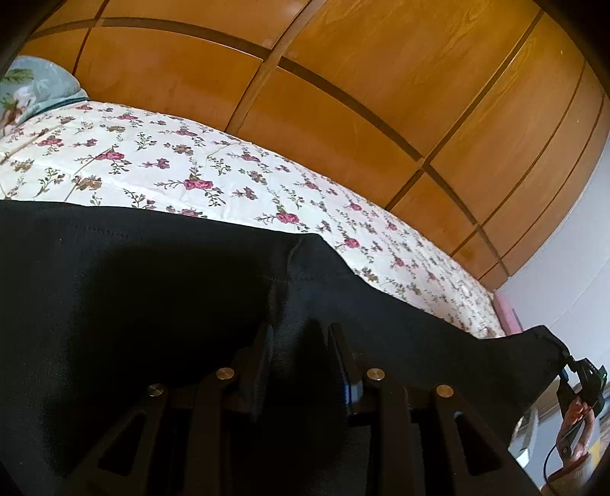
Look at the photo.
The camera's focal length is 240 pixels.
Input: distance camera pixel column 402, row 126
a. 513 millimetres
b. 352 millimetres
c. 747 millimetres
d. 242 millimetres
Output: b. 352 millimetres
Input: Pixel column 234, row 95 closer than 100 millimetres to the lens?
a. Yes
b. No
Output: b. No
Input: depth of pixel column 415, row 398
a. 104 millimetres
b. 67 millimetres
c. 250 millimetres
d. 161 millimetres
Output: b. 67 millimetres
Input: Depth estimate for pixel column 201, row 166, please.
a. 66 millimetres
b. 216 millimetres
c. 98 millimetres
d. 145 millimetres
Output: b. 216 millimetres
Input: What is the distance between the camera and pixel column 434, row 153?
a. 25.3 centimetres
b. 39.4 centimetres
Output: b. 39.4 centimetres
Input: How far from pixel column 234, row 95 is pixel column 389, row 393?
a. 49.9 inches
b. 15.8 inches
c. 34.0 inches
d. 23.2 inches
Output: b. 15.8 inches
